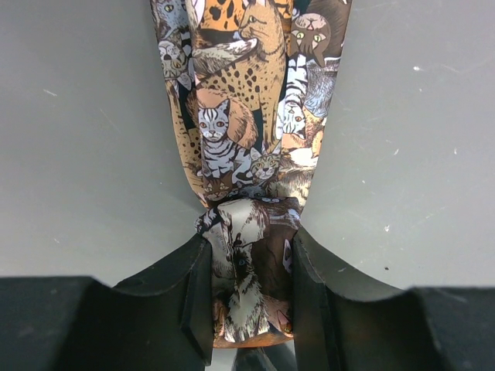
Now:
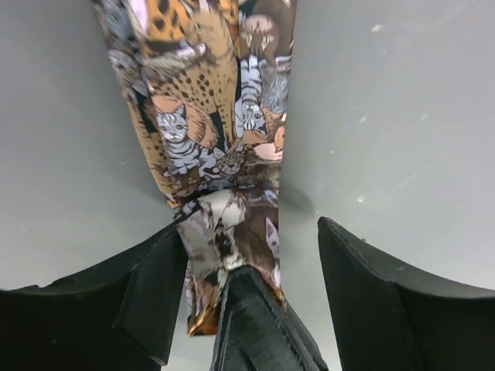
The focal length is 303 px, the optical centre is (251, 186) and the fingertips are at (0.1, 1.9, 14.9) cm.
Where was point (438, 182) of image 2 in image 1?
[468, 216]
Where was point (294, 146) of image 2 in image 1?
[326, 170]
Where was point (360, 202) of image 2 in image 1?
[387, 231]
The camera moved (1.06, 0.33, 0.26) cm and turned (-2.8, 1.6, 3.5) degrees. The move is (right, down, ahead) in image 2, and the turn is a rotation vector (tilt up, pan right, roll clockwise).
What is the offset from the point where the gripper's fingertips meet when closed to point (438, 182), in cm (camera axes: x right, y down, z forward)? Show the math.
Same point in image 1: (468, 216)
Lens distortion: small
Without the rotation = (468, 216) rotated by (2.8, -1.6, -3.5) degrees = (456, 188)
Parallax in x = 456 − 438 = 18 px
Pixels from centre = 456 − 251 = 205 px
Depth = (focal length × move right − pixels from centre × move ahead) ÷ parallax = (303 × 1.06 − 205 × 0.26) ÷ 18 = (321.18 − 53.3) ÷ 18 = 267.88 ÷ 18 = 14.9 cm
Right of the camera = (x − centre x) × depth ÷ focal length = (438 − 251) × 14.9 ÷ 303 = 9.2 cm
Down from the camera = (y − centre y) × depth ÷ focal length = (182 − 186) × 14.9 ÷ 303 = -0.2 cm
Offset = (right, down, depth) − fingertips = (9.2, -0.2, 14.9) − (0.1, 1.9, 14.9) = (9.1, -2.1, 0.0) cm
Between the fingers? no
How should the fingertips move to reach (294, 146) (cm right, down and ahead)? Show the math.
Same point in image 1: (326, 170)
Lens distortion: small
Without the rotation = (326, 170) rotated by (2.8, -1.6, -3.5) degrees = (316, 151)
Parallax in x = 316 − 294 = 22 px
Pixels from centre = 316 − 251 = 65 px
Depth = (focal length × move right − pixels from centre × move ahead) ÷ parallax = (303 × 1.06 − 65 × 0.26) ÷ 22 = (321.18 − 16.9) ÷ 22 = 304.28 ÷ 22 = 13.8 cm
Right of the camera = (x − centre x) × depth ÷ focal length = (294 − 251) × 13.8 ÷ 303 = 2.0 cm
Down from the camera = (y − centre y) × depth ÷ focal length = (146 − 186) × 13.8 ÷ 303 = -1.8 cm
Offset = (right, down, depth) − fingertips = (2.0, -1.8, 13.8) − (0.1, 1.9, 14.9) = (1.9, -3.7, -1.1) cm
Between the fingers? no
